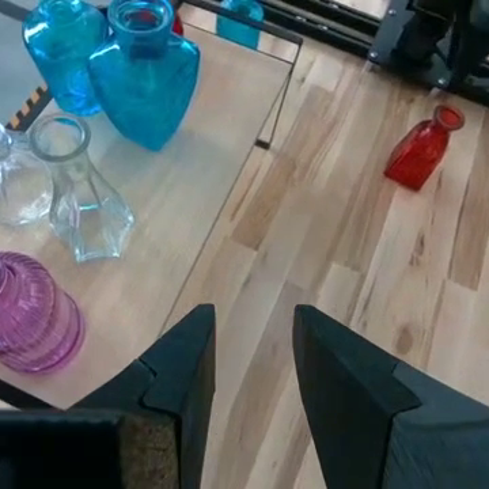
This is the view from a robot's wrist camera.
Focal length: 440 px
To slide the large teal-blue vase at (143,67) away from the centre of the photo, which side of it should you push on, left or right?
right
If I nudge the large teal-blue vase at (143,67) horizontally to increase its separation from the gripper, does it move right or left?
left
Is nudging the ribbed pink vase at (16,319) to the right in the camera frame the way to close the gap between it and the gripper?
yes
